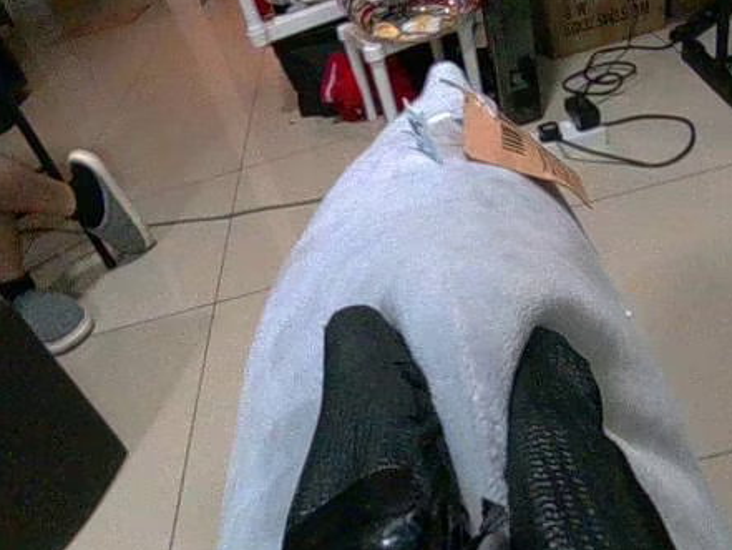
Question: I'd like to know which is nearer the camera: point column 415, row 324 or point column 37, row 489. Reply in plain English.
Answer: Depth-wise, of point column 415, row 324 and point column 37, row 489, the nearer is point column 415, row 324.

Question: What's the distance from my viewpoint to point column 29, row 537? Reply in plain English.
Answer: The image puts point column 29, row 537 at a depth of 35.2 inches.

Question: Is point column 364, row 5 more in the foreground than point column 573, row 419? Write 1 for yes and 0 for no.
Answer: 0

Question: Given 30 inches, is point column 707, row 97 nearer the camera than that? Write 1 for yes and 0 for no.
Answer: 0

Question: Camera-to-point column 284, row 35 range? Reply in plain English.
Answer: From the viewpoint of this photo, point column 284, row 35 is 64.0 inches away.

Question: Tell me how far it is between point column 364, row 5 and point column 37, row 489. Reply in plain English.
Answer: Point column 364, row 5 and point column 37, row 489 are 39.7 inches apart.

